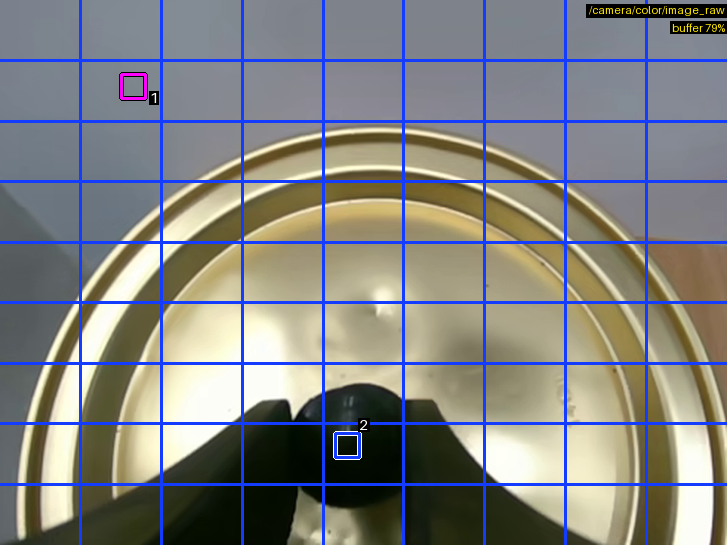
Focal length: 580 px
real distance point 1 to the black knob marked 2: 28 cm
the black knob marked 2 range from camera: 12 cm
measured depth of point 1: 33 cm
